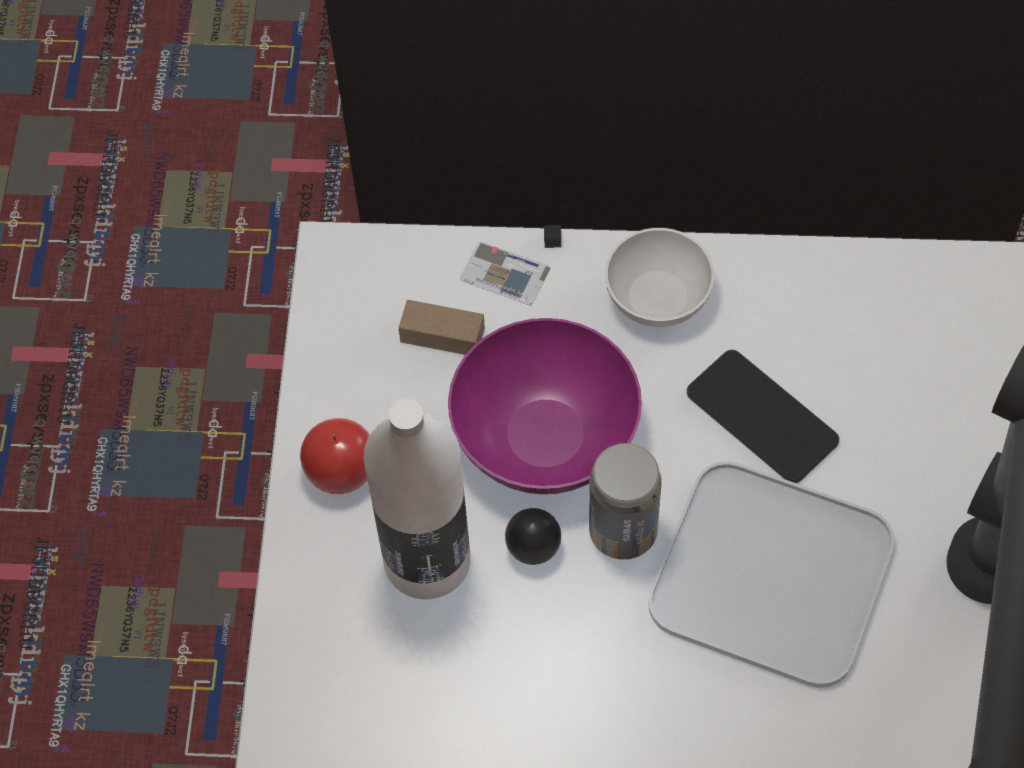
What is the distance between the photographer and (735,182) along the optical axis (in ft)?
9.366

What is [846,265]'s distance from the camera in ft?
7.557

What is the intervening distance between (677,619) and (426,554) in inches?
10.44

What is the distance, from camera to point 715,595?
2119 mm

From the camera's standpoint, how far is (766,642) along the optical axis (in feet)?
6.867

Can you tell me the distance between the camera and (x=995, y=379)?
223.1cm

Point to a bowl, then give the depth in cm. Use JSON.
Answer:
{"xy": [659, 277], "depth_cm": 229.7}

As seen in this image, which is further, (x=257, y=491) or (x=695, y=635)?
(x=257, y=491)

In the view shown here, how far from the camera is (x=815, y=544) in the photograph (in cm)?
214.2

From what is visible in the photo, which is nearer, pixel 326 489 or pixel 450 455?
pixel 450 455

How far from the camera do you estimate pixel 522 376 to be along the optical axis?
87.76 inches

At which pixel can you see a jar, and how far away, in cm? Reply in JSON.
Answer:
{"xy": [624, 501], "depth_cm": 202.8}

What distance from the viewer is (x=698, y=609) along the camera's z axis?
2.112 metres

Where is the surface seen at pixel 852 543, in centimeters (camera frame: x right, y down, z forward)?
(34.2, 16.0, 214.2)

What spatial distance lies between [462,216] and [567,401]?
0.787 metres

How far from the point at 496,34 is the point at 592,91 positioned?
0.162m

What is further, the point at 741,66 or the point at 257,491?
the point at 257,491

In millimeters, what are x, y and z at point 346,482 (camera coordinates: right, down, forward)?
(-166, 99, 2140)

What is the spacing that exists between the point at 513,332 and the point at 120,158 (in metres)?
1.239
